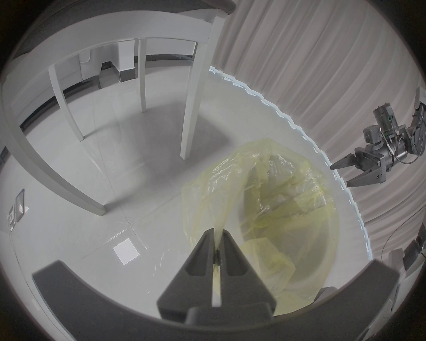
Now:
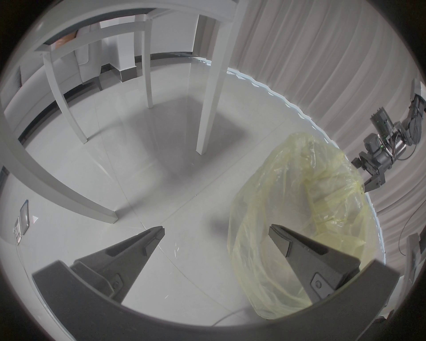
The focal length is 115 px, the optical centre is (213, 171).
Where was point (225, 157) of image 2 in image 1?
[207, 163]
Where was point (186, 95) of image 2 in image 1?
[180, 100]
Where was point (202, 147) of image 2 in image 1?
[184, 153]
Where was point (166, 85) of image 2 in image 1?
[162, 89]
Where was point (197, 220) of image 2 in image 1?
[175, 219]
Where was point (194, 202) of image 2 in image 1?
[174, 202]
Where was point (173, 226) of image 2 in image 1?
[152, 222]
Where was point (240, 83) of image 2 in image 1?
[235, 91]
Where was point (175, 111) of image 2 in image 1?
[166, 116]
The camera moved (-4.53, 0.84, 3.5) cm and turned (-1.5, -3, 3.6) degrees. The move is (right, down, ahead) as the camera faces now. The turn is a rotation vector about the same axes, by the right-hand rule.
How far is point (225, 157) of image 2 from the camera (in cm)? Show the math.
In image 1: (207, 163)
Lens distortion: small
Corrected for the turn = (207, 163) rotated by (1.5, 3, -3.6) degrees = (212, 160)
Parallax in x = 212 - 225 = -13 px
Pixels from centre = 212 - 213 = -1 px
Depth = (focal length × move right - pixels from centre × move ahead) / parallax = (115 × (-4.53) - (-1) × 3.5) / (-13) = (-520.95 - (-3.5)) / (-13) = -517.45 / (-13) = 39.8 cm
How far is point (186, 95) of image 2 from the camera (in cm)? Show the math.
In image 1: (180, 100)
Lens distortion: too large to triangulate
Depth ≈ 59.3 cm
